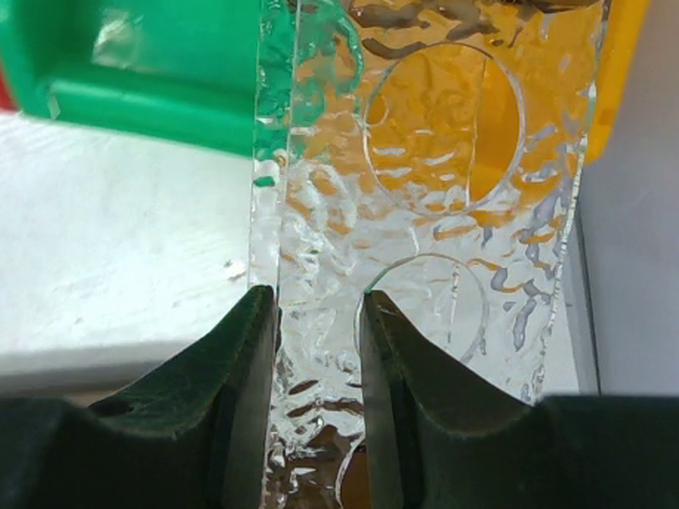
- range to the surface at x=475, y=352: 15.1 centimeters.
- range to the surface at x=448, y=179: 13.6 centimeters.
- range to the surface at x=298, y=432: 14.1 centimeters.
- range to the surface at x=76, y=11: 26.0 centimeters.
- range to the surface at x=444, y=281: 14.4 centimeters.
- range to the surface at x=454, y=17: 12.4 centimeters.
